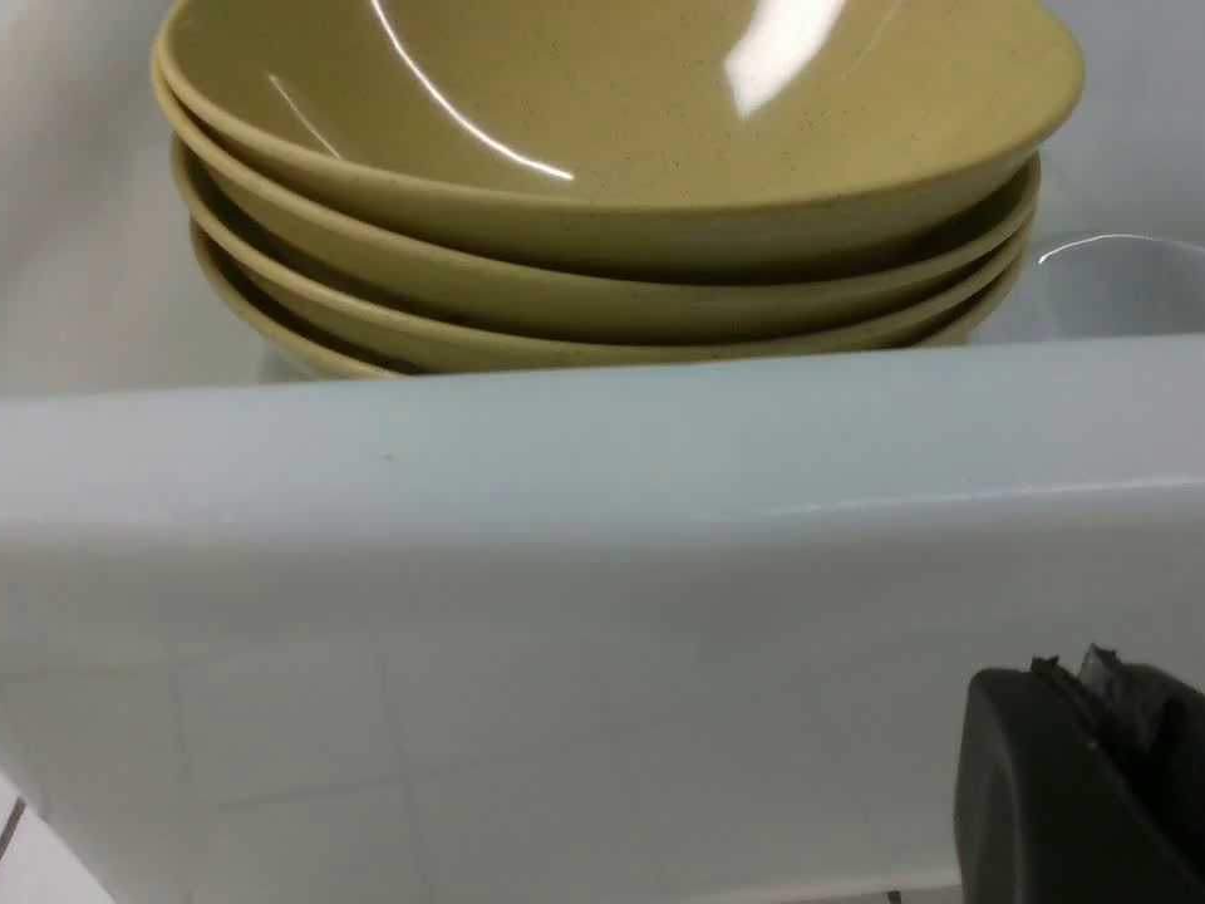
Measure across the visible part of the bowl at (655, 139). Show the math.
Real span ≈ 16.2 cm
Edge pixels: (224, 140), (1041, 140)
Span in pixels = 1041 - 224 = 817 px
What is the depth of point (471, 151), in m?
0.34
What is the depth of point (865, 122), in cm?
32.4
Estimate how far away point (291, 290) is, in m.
0.24
